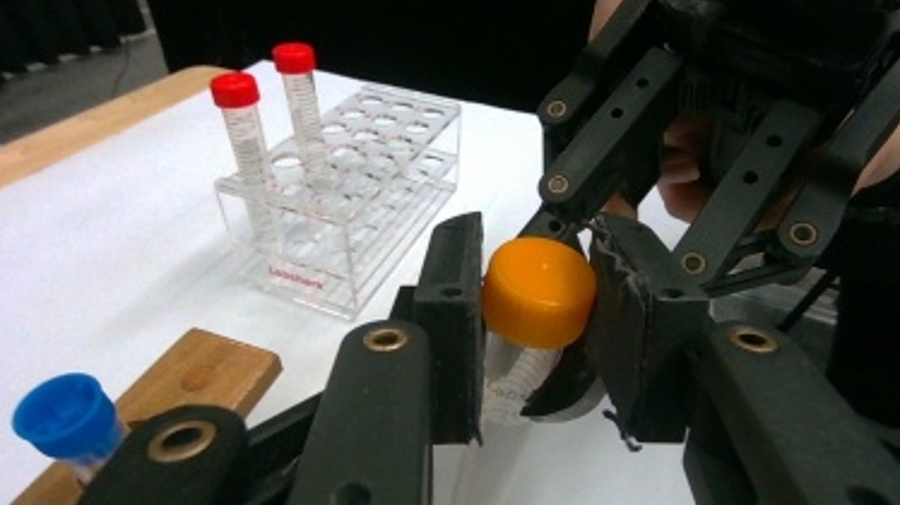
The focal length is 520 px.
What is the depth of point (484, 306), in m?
0.090
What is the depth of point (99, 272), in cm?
31.7
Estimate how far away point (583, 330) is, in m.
0.096
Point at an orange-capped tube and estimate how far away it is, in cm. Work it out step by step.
Position in the image: (540, 277)
Edges: (525, 346), (551, 241)
Span in pixels = √((551 − 525)² + (346 − 241)²) = 108 px
Actual span ≈ 2.0 cm
Distance from the camera = focal length × actual span ÷ span in pixels = 520 × 2.0 ÷ 108 = 9.6 cm
